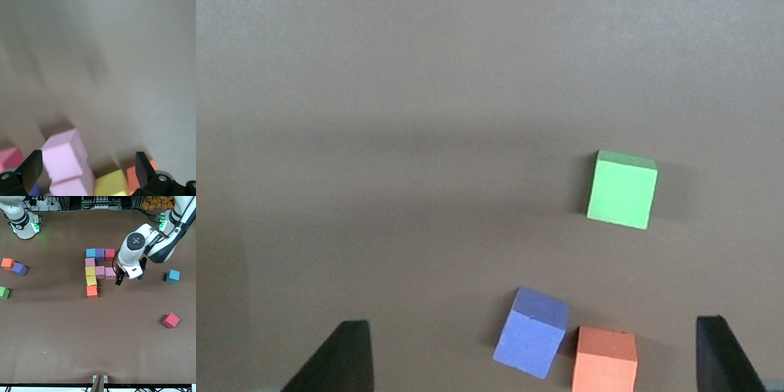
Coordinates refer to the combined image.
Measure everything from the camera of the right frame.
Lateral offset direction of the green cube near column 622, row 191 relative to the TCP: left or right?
right

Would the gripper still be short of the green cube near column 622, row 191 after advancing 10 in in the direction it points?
yes

